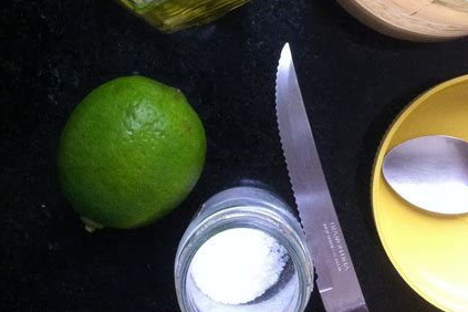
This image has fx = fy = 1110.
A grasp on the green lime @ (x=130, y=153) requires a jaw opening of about 5.4 cm.
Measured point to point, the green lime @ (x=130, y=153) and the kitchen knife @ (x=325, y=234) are 9.1 cm apart.
